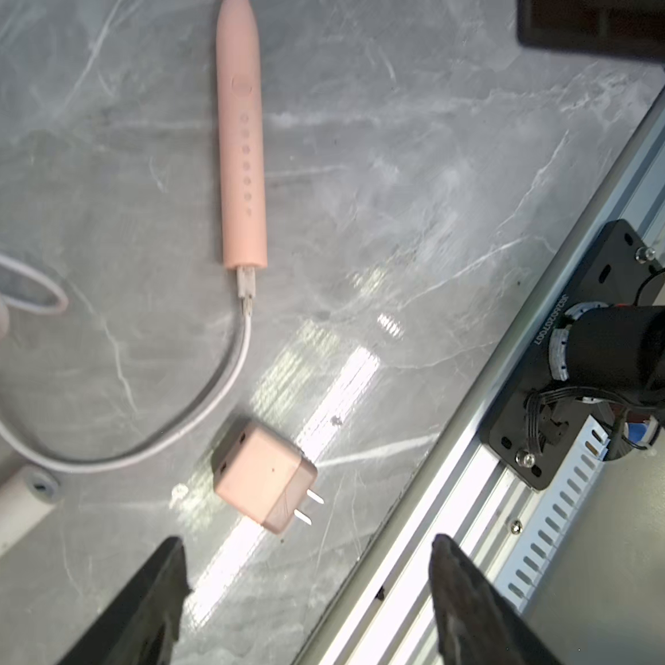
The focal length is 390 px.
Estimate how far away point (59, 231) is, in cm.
20.2
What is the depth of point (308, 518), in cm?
24.4
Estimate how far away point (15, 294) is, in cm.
19.7
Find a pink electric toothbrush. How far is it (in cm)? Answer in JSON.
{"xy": [235, 39], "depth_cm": 20.4}
